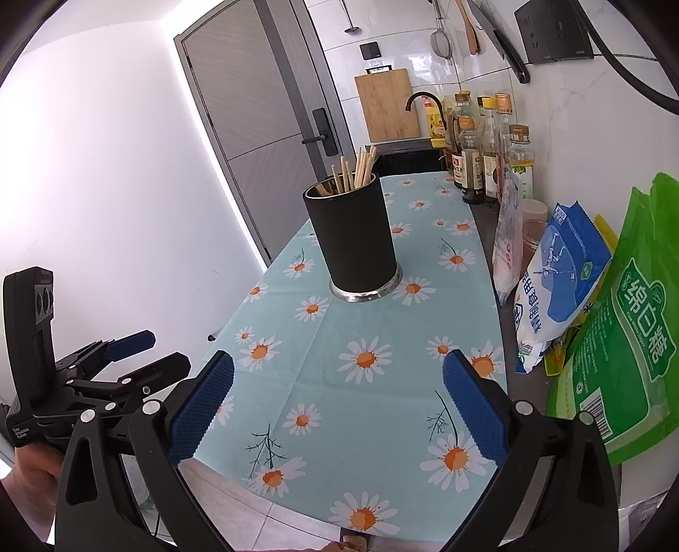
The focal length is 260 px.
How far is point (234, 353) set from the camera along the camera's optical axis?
1.209 ft

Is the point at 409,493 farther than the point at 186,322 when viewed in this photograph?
No

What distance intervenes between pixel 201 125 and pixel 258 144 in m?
0.487

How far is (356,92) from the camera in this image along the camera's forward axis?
1036 mm

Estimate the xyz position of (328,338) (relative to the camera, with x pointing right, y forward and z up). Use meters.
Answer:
(-0.012, 0.345, -0.075)

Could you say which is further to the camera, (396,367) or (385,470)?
(396,367)

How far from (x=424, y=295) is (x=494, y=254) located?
0.125 metres

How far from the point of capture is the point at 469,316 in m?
0.300

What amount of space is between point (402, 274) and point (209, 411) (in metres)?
0.361

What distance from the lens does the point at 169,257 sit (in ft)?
4.282

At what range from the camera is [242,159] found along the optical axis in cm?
148.9

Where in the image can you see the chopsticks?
(357, 171)

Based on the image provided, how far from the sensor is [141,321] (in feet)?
3.694

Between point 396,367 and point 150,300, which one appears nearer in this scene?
point 396,367

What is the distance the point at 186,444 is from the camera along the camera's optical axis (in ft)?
0.201

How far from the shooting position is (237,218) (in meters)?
1.793

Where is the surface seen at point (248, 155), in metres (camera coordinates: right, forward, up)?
(-0.565, 1.460, 0.806)

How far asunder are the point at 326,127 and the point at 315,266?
1.068 m
